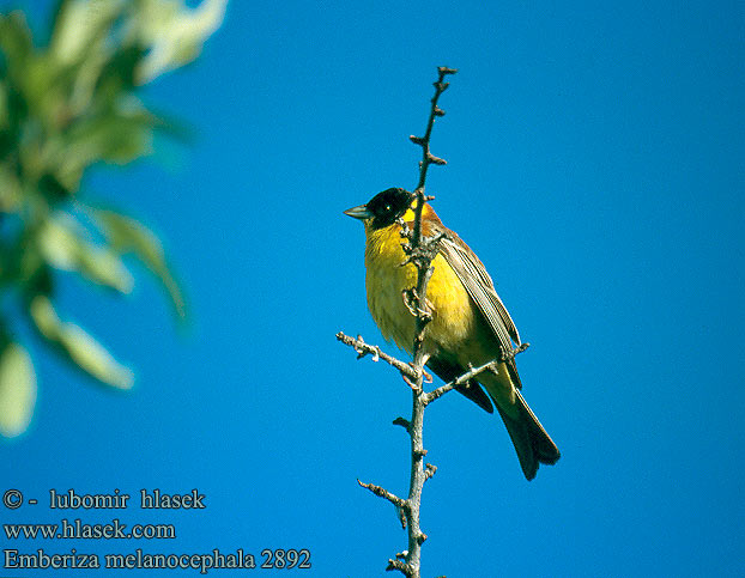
**Question:** Depth estimate for the point at <89, 369>, please.
**Answer:** around 10.8 inches

**Question:** How far does the camera sit from the bare branch at <376, 354>?
**Answer:** around 18.0 inches

**Question:** I'm checking: the point at <106, 153> further than 4.6 inches from the camera?
**Answer:** yes

**Question:** What's the z-distance of the point at <73, 121> from the camera?
**Answer:** around 10.9 inches

